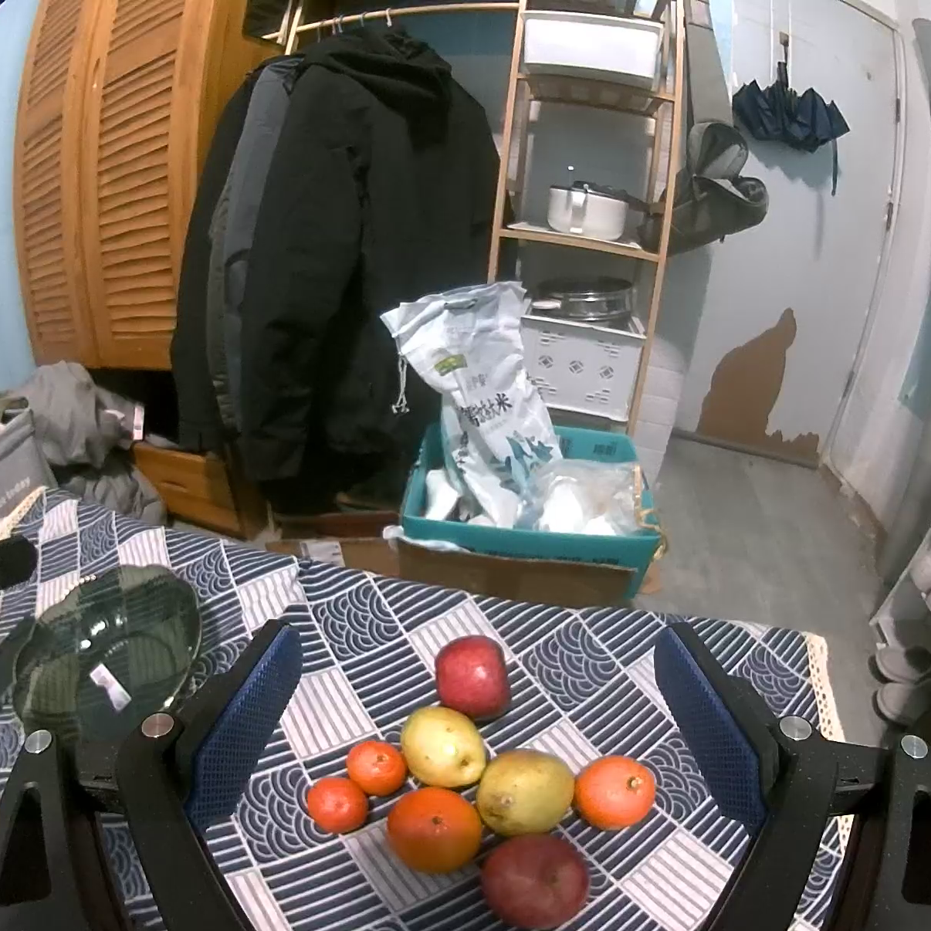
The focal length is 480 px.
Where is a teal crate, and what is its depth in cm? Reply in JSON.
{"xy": [583, 444], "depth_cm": 80.7}
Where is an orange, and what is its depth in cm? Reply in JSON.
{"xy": [432, 824], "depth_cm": 25.9}
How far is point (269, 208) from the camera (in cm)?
53.2
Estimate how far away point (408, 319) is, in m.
0.578
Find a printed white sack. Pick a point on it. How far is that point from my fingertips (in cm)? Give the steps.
Where the fingertips would meet: pixel (483, 630), depth ≈ 12.9 cm
Printed white sack: pixel (458, 340), depth ≈ 62.9 cm
Ahead = object depth − fingertip depth = 62.9 − 12.9 = 50.0 cm
Right of the fingertips ≈ -2.9 cm
Down from the fingertips ≈ -25.5 cm
Straight-line distance = √(ahead² + right² + down²) = √(50.0² + (-2.9)² + (-25.5)²) = 56.2 cm
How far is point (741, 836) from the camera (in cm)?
27.6
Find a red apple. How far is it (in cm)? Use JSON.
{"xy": [471, 674], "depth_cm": 35.2}
